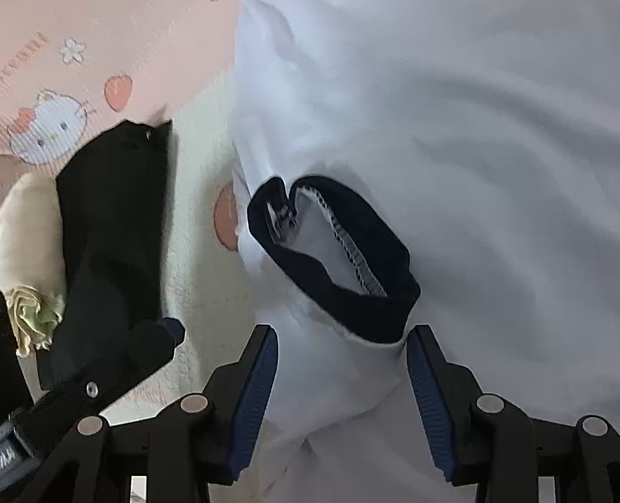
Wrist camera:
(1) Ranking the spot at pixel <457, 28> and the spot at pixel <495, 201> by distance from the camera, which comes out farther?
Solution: The spot at pixel <457, 28>.
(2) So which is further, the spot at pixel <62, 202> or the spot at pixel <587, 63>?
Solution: The spot at pixel <62, 202>.
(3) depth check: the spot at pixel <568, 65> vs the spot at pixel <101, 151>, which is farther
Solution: The spot at pixel <101, 151>.
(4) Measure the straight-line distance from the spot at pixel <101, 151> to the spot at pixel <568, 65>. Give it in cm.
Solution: ~38.2 cm.
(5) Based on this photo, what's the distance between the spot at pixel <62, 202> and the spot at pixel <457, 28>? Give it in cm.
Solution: ~36.4 cm.
